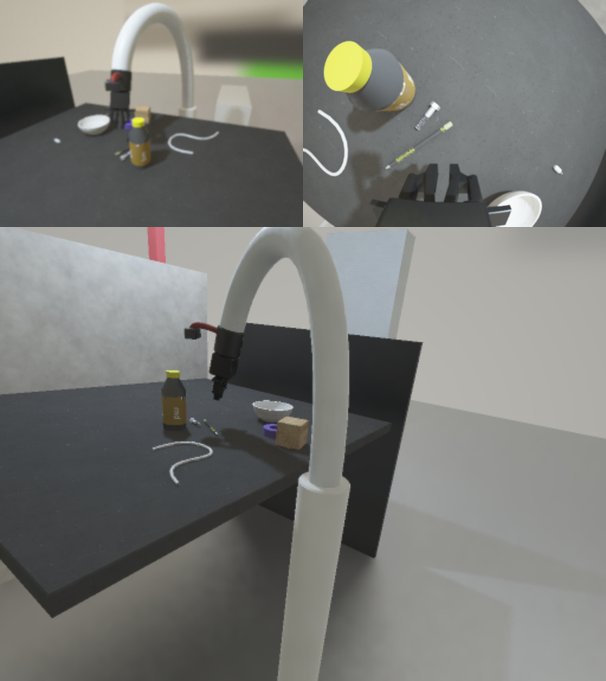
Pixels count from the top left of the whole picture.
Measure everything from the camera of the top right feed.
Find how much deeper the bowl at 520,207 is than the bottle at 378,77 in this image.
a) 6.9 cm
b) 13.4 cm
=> b) 13.4 cm
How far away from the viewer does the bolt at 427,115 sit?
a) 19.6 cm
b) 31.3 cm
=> a) 19.6 cm
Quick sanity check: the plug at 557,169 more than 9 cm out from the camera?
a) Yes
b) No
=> a) Yes
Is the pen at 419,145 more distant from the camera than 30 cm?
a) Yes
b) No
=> b) No
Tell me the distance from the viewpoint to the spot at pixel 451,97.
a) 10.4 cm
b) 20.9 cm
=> b) 20.9 cm
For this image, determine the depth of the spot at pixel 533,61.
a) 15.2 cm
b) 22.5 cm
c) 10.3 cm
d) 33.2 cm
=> b) 22.5 cm
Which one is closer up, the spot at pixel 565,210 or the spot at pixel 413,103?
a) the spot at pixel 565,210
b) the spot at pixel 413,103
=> b) the spot at pixel 413,103
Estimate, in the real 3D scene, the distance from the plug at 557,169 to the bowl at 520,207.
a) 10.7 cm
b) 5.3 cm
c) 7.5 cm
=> a) 10.7 cm
